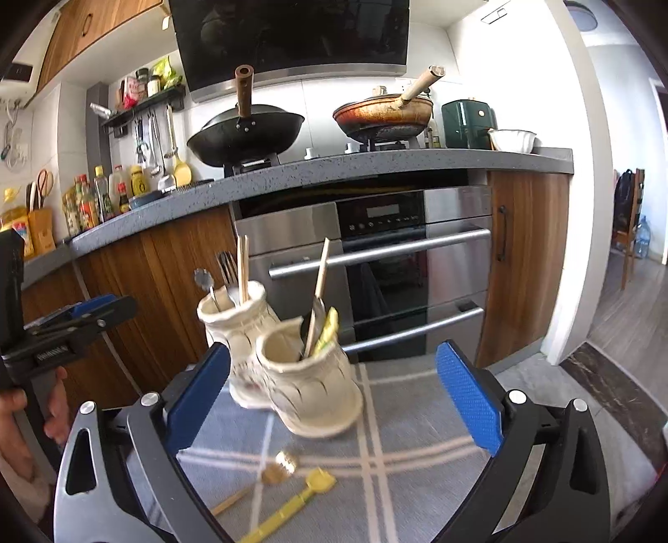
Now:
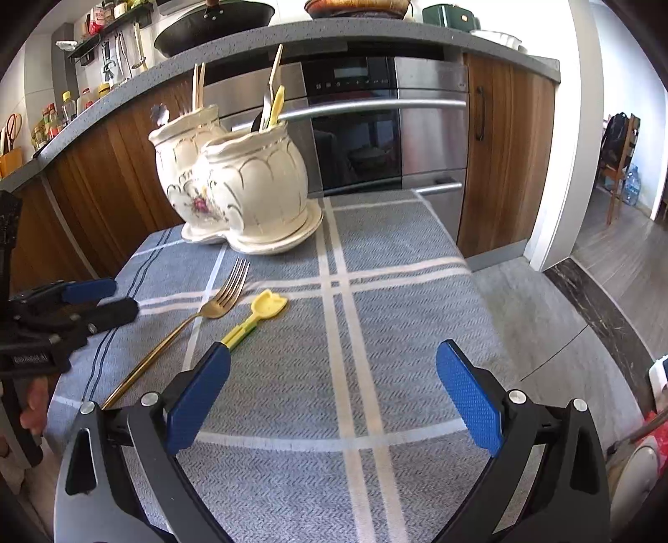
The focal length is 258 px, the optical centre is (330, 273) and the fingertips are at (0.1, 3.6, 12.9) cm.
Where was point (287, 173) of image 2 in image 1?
[338, 384]
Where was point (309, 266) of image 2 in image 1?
[351, 445]
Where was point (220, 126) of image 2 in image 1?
[269, 313]
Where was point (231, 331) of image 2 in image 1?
[291, 499]
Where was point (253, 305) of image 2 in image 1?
[308, 480]
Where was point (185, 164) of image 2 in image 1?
[239, 354]
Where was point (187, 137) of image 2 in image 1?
[240, 329]
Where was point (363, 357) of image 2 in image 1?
[392, 523]
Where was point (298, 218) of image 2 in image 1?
[343, 411]
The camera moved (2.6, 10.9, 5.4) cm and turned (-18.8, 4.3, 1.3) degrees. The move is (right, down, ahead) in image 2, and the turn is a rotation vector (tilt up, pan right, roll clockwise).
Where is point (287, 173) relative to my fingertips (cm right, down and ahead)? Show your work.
In image 1: (338, 384)
Lens distortion: too large to triangulate
Depth ≈ 19.5 cm
Right of the camera ≈ -3.5 cm
Down from the camera ≈ -8.1 cm
Offset = (right, down, depth) − fingertips = (-3.5, -8.1, 19.5) − (0.1, 3.6, 12.9) = (-3.6, -11.7, 6.6) cm
Between the fingers? no
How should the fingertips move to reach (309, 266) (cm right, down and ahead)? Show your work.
In image 1: (351, 445)
Lens distortion: too large to triangulate
Depth ≈ 22.8 cm
Right of the camera = (x − centre x) × depth ÷ focal length = (309 − 330) × 22.8 ÷ 258 = -1.9 cm
Down from the camera = (y − centre y) × depth ÷ focal length = (266 − 273) × 22.8 ÷ 258 = -0.6 cm
Offset = (right, down, depth) − fingertips = (-1.9, -0.6, 22.8) − (0.1, 3.6, 12.9) = (-2.0, -4.2, 9.9) cm
Between the fingers? no
